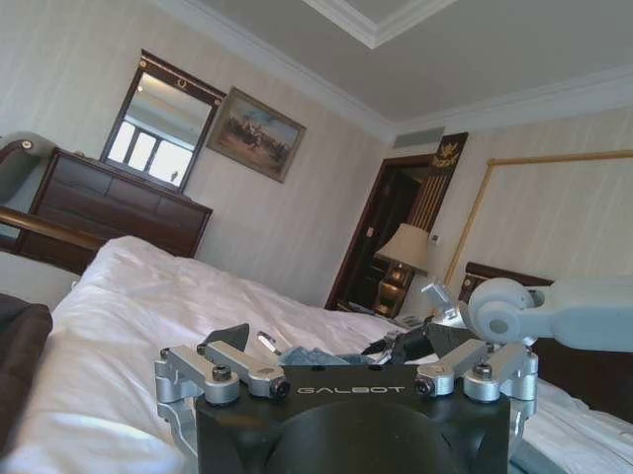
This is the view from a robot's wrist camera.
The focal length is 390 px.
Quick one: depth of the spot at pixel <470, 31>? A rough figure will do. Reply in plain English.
The spot at pixel <470, 31> appears at a camera distance of 2.4 metres.
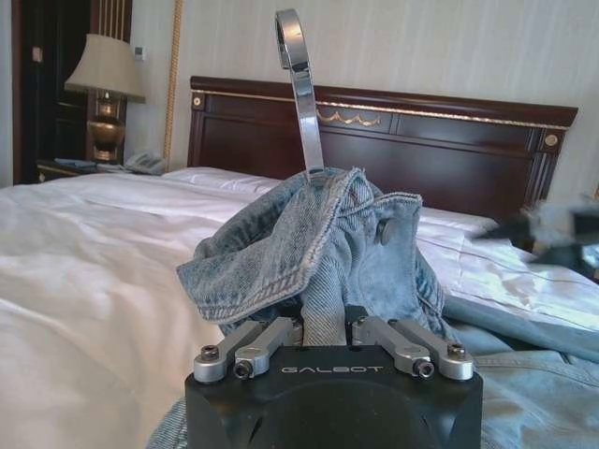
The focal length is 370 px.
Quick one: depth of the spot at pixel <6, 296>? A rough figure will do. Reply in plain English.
The spot at pixel <6, 296> appears at a camera distance of 0.4 metres.
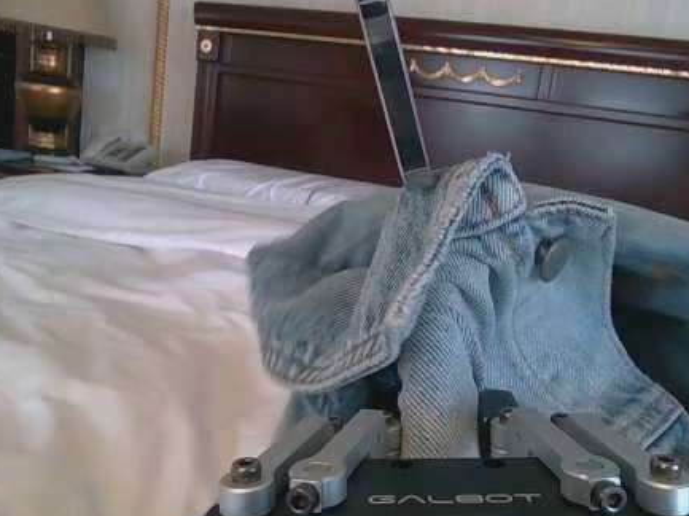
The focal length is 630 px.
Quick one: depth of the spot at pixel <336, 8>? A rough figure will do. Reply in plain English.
The spot at pixel <336, 8> appears at a camera distance of 2.0 metres.
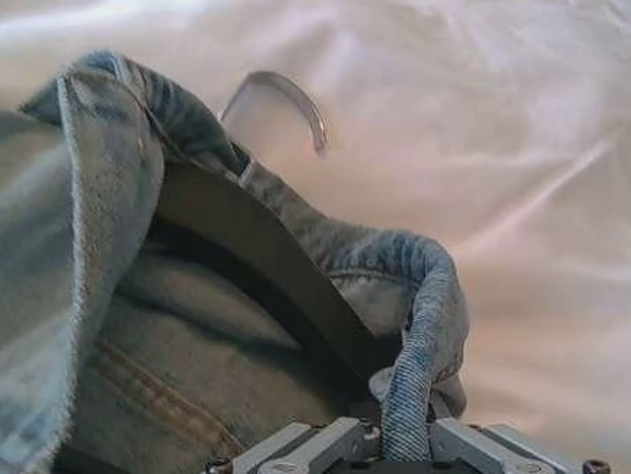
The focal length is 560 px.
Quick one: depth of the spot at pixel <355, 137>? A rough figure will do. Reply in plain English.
The spot at pixel <355, 137> appears at a camera distance of 0.3 metres.
